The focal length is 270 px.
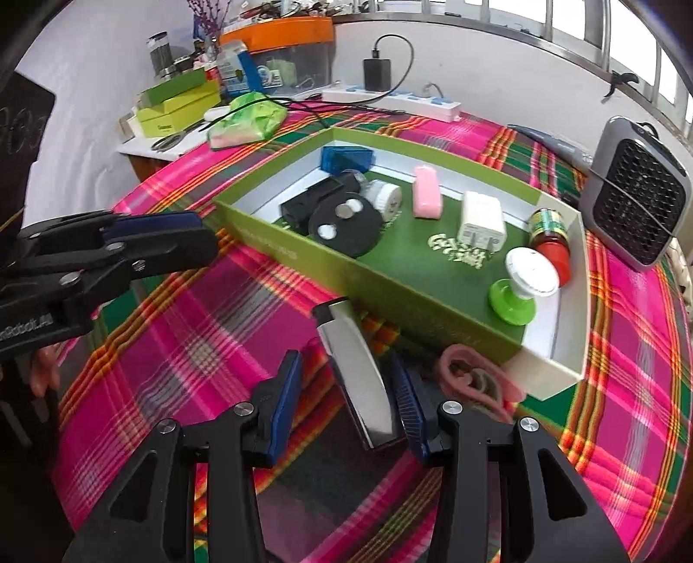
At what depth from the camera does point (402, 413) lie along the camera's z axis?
91 mm

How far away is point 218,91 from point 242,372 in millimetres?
663

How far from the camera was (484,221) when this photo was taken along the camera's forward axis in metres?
0.154

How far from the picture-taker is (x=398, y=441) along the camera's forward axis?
0.096 metres

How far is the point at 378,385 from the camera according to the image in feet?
0.358

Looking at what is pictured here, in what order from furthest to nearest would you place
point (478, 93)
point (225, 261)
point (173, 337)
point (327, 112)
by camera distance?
point (478, 93)
point (327, 112)
point (225, 261)
point (173, 337)

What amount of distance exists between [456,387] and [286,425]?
70 mm

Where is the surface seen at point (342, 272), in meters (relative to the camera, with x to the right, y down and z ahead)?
(-0.001, -0.009, 0.129)

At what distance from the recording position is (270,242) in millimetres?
153

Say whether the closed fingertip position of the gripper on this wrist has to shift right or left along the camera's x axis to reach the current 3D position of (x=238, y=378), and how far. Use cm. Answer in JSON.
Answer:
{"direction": "left", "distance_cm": 5.6}

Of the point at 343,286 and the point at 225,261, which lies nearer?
the point at 343,286

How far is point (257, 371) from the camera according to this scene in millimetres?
128

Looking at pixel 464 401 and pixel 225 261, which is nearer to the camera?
pixel 464 401

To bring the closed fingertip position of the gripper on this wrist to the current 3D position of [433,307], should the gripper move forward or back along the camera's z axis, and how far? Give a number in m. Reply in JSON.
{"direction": "back", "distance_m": 0.023}

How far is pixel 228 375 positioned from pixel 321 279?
0.242ft

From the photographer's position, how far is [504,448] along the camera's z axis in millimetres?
60

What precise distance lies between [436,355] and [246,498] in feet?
0.355

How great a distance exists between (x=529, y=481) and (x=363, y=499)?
0.245 feet

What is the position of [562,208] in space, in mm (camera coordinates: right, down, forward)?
(169, -64, 148)

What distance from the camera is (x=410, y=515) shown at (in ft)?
0.270

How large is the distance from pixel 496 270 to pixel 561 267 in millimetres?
46

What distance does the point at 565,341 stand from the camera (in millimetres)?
106

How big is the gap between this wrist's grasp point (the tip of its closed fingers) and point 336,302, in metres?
0.032

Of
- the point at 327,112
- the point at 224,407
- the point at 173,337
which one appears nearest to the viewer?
the point at 224,407

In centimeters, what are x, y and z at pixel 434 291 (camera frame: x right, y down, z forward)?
(5.2, 0.0, 14.9)

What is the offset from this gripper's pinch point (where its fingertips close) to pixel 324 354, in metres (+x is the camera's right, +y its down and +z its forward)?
(-0.012, -0.005, 0.003)
